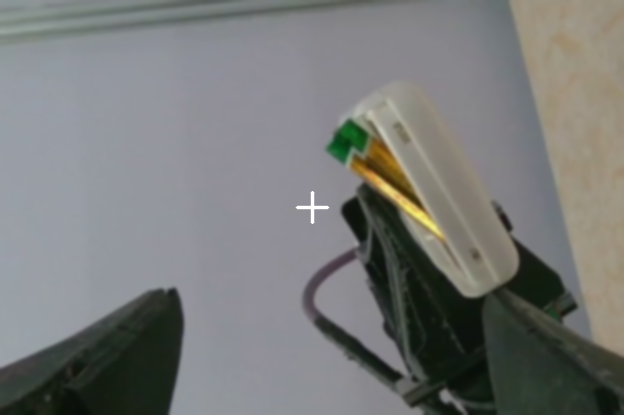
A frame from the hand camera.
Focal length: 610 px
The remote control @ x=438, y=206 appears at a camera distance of 13.2 centimeters.
